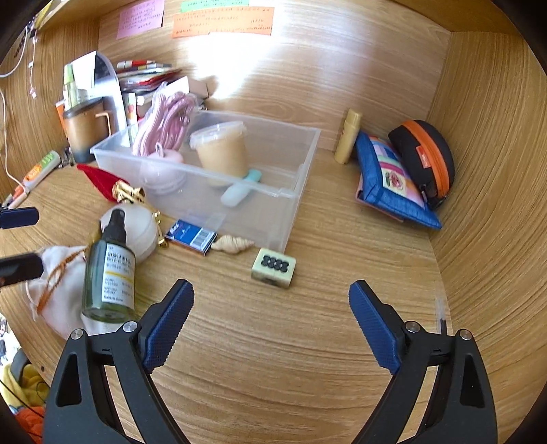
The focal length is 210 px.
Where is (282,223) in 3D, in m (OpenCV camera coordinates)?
(0.009, -0.003, 0.166)

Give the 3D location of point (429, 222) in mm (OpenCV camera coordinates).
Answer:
(207, -5, 217)

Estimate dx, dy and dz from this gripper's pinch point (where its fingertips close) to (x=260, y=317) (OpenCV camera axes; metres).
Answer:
(-0.009, 0.036, 0.028)

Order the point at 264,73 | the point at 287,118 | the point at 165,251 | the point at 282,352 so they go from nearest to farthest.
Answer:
the point at 282,352
the point at 165,251
the point at 264,73
the point at 287,118

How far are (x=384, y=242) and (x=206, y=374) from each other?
0.779 feet

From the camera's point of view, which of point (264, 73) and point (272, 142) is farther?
point (264, 73)

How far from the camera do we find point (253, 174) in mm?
264

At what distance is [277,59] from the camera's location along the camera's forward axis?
0.290m

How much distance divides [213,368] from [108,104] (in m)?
0.452

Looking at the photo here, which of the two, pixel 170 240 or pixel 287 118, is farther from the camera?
pixel 287 118

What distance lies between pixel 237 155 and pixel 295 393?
0.235 meters

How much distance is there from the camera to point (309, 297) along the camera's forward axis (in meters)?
0.175

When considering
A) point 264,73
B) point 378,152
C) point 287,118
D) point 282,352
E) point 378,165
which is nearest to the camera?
point 282,352

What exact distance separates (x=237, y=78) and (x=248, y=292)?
14.76 inches

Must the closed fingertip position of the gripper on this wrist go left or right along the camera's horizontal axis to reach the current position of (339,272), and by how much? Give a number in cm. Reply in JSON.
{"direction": "right", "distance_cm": 6.7}

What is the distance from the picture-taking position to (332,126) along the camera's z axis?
14.12 inches

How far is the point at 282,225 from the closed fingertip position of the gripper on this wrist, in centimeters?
5.4

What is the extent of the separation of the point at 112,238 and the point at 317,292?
0.178 metres

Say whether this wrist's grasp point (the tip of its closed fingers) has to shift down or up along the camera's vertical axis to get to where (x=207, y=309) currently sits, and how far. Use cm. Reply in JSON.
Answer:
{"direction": "down", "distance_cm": 3.0}

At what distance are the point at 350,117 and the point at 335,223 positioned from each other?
0.194 m

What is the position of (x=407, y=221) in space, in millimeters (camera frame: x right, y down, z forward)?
(209, -7, 272)

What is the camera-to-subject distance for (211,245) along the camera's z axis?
0.196 metres

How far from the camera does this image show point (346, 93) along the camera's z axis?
1.007 feet

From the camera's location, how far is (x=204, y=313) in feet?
0.502

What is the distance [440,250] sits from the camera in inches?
8.65

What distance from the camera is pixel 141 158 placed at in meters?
0.164

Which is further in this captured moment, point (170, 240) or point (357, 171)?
point (357, 171)
